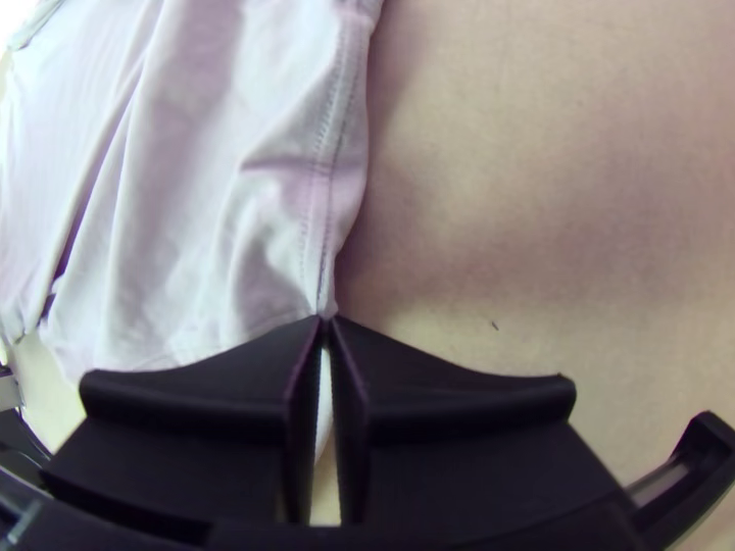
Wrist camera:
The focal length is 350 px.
Input: Is the spot at pixel [447, 54] or is the spot at pixel [185, 243] the farther one from the camera? Return JSON.
Output: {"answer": "spot at pixel [185, 243]"}
Input: When you look at this photo, can you tell me which of the two, the spot at pixel [323, 18] or the spot at pixel [127, 355], is positioned farther away from the camera that took it? Return JSON.
Output: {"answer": "spot at pixel [127, 355]"}
Input: For the log: distance between the spot at pixel [523, 142] and the t-shirt seen at [248, 204]? Report lengths in inches. Return JSON.
Output: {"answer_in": 4.0}
Input: From this vantage point, how far off is the t-shirt seen at [248, 204]? Report lengths in inches. Return JSON.
Output: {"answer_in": 4.8}
Input: From this vantage point, how far off is the spot at pixel [523, 142]? Report lengths in inches. Return JSON.
Output: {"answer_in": 4.1}
Input: How far from the spot at pixel [323, 18] is the spot at pixel [185, 243]? Report lengths in inches. Return JSON.
Output: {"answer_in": 4.5}
